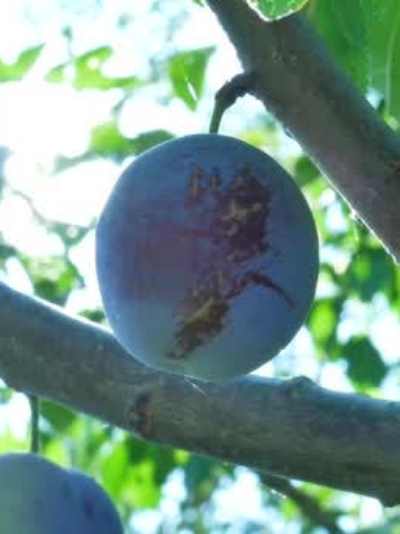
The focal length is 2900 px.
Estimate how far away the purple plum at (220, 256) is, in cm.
53.2
